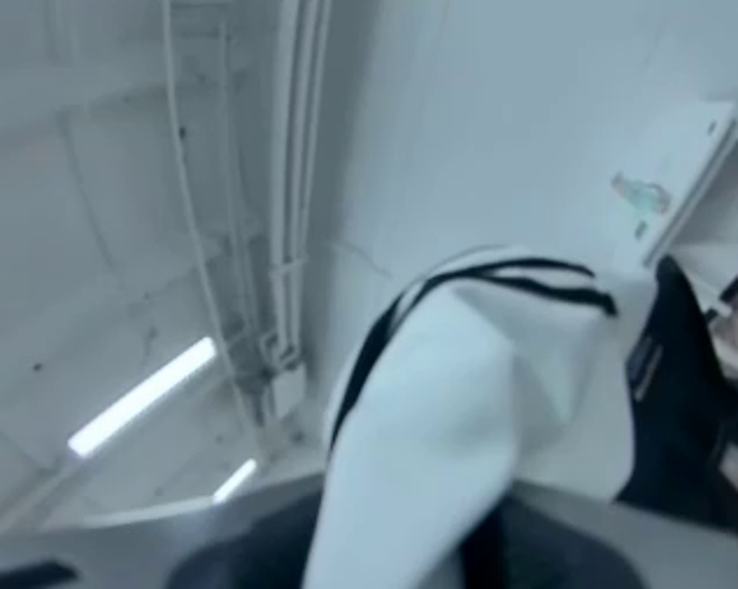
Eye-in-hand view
what is distance of the spot at (348, 73) to the camera
(in feet)
approximately 7.3 feet
Checking: how far is the point at (692, 399) from the spot at (275, 224)? (in feet)
approximately 8.1 feet
How far is the spot at (320, 45) from me, looking through this camera? (in feet)
approximately 6.0 feet
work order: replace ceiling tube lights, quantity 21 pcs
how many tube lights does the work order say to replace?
it says to replace 21 pcs.
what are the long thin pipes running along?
they're running along the pale wall and ceiling.
Which lies at a shorter distance from the camera: the spot at (350, 119) or the point at (692, 399)?
the point at (692, 399)
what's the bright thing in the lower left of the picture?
it's a long tube light on the ceiling.
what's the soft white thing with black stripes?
a piece of fabric
